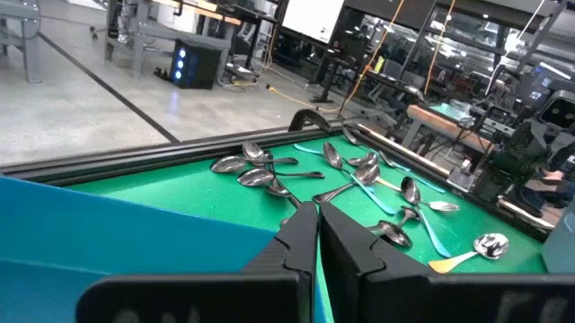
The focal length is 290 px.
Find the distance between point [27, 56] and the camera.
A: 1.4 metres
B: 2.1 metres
B

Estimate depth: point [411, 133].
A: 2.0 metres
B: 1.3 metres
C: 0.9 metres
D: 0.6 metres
A

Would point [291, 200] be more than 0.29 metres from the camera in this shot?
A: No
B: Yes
B

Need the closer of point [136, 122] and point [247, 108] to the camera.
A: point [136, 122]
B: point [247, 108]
A

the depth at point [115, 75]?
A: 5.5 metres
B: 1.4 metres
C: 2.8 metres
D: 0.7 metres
C

